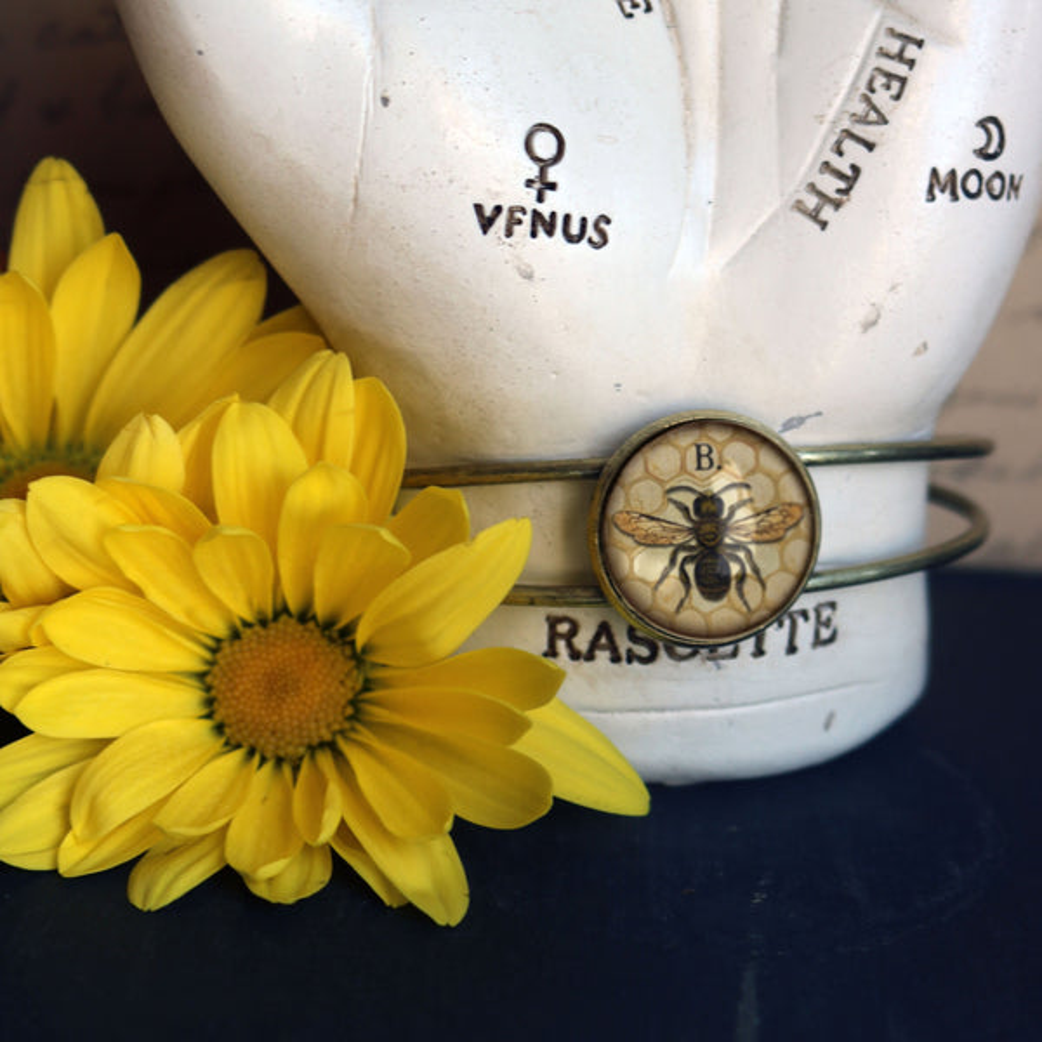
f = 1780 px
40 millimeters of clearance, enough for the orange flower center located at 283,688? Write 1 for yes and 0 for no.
1
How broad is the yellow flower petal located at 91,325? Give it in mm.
approximately 9 millimeters
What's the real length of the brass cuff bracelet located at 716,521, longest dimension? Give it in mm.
approximately 66 millimeters
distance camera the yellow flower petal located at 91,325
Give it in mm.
approximately 216 millimeters
